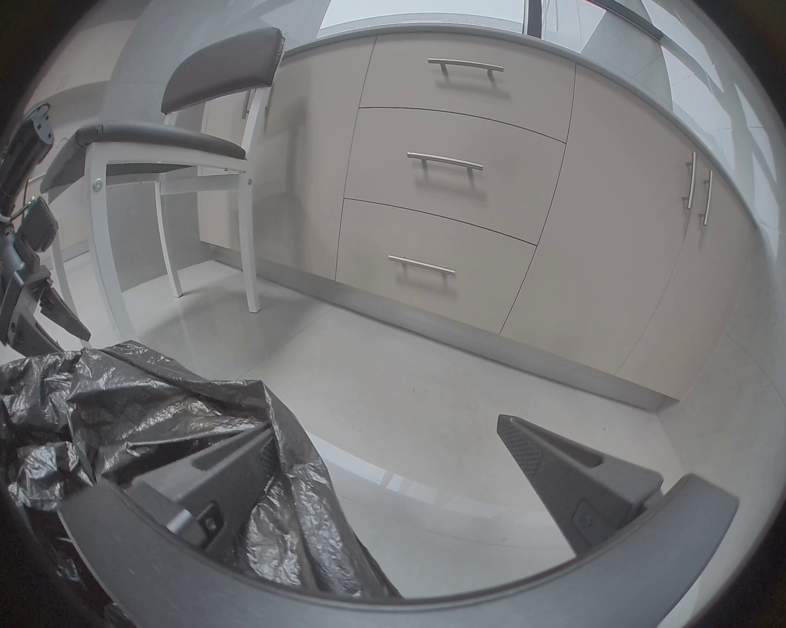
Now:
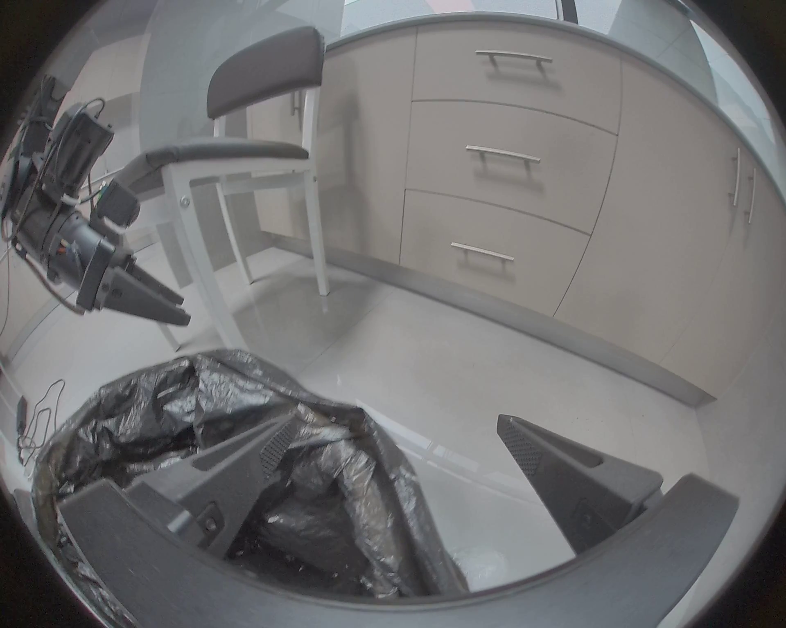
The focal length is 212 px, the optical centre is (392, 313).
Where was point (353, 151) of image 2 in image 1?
[295, 158]
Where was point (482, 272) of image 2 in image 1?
[422, 287]
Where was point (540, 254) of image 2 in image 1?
[483, 266]
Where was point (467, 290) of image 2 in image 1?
[408, 308]
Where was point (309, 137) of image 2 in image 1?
[249, 137]
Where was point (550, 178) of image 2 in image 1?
[494, 187]
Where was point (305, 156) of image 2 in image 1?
[240, 155]
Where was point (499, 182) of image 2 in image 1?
[440, 191]
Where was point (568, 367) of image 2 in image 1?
[518, 385]
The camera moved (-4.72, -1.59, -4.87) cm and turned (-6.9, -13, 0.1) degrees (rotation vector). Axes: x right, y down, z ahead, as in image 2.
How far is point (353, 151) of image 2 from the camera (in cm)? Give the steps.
Match in image 1: (295, 158)
Lens distortion: too large to triangulate
Estimated depth ≈ 50.6 cm
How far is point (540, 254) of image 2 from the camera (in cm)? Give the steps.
Match in image 1: (483, 266)
Lens distortion: too large to triangulate
Estimated depth ≈ 41.3 cm
